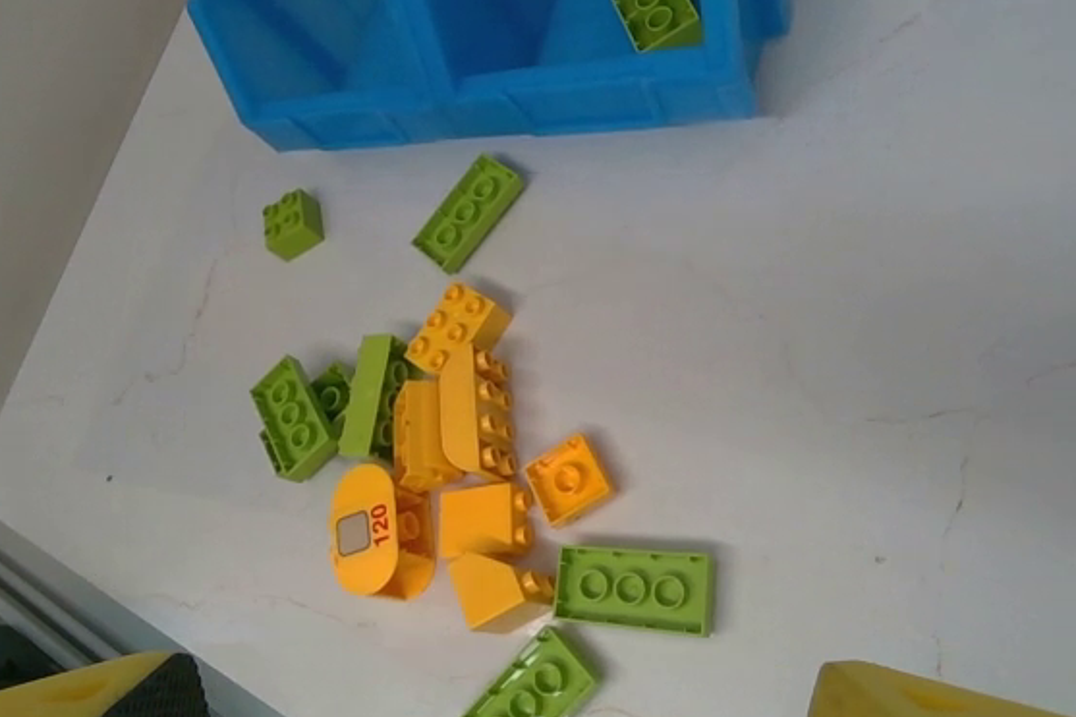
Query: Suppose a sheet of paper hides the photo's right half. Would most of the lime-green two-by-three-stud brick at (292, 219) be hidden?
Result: no
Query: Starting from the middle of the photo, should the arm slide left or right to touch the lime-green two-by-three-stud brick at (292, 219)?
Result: left
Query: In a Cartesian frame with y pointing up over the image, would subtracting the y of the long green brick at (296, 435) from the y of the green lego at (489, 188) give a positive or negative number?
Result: positive
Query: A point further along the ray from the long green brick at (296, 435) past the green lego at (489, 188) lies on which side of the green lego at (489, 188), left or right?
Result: right
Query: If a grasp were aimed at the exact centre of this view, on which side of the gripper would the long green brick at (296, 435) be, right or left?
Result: left
